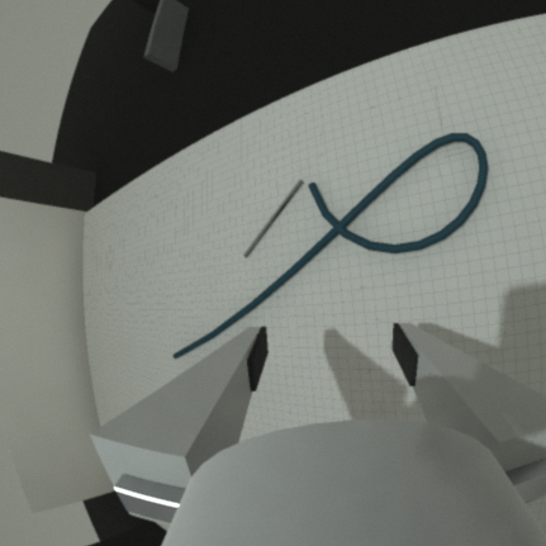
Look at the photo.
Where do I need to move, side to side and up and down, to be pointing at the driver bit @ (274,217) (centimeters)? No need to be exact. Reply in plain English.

It needs 4 cm to the left and 5 cm up.

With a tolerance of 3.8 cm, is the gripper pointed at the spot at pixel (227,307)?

no

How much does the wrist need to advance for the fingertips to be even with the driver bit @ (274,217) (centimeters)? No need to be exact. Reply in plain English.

The driver bit @ (274,217): 11 cm.

